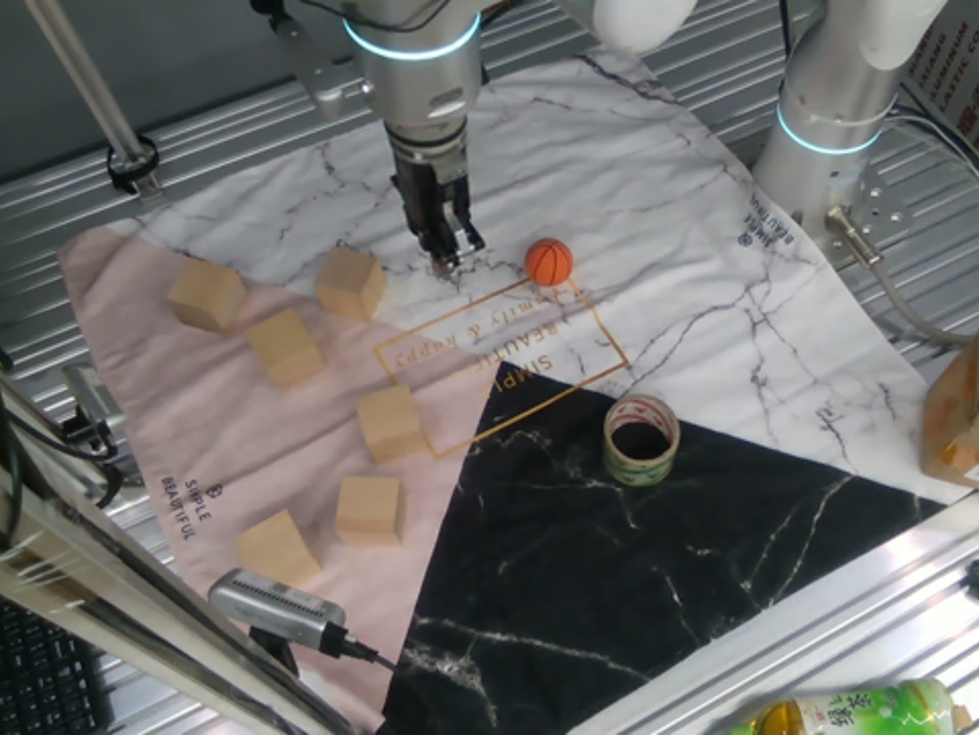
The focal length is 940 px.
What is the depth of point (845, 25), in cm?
93.4
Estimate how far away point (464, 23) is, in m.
0.680
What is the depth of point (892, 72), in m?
0.986
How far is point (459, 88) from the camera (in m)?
0.726
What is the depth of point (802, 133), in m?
1.073
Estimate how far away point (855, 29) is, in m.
0.925
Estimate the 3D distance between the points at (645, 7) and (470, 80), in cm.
16.7
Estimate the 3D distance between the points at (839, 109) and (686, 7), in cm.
41.4
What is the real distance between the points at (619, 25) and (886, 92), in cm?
48.9
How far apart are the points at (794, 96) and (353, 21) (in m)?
0.552
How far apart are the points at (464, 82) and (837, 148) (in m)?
0.516
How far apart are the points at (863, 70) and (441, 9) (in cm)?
50.2
